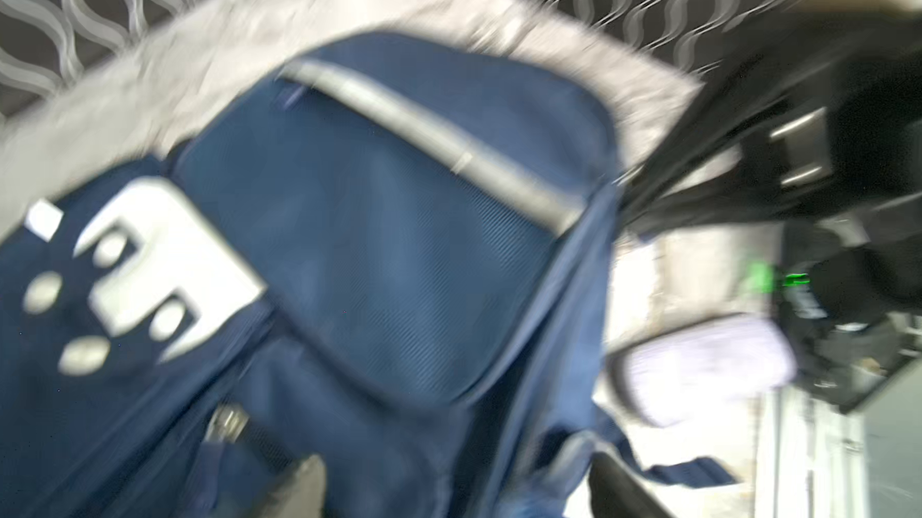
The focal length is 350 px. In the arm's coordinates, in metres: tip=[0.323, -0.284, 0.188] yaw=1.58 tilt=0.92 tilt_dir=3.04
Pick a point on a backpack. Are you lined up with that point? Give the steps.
Backpack: pixel (333, 285)
Where the gripper would land, going straight down: (427, 462)
Gap right in the image ≈ -0.056 m
Gap up in the image ≈ 0.078 m
Image right, in the arm's axes = (cos(yaw), sin(yaw)) = (cos(1.58), sin(1.58)) = (-0.009, 1.000)
Image up, in the arm's axes = (-sin(yaw), cos(yaw)) = (-1.000, -0.009)
Move = gap right × image right + gap up × image up = -0.056 × (-0.009, 1.000) + 0.078 × (-1.000, -0.009) = (-0.077, -0.057) m
New position = tip + move = (0.323, -0.284) + (-0.077, -0.057) = (0.246, -0.341) m
Distance to move = √((-0.077)² + (-0.057)²) = 0.096 m
Lined up (within 0.02 m)? 0.096 ≥ 0.02, so no
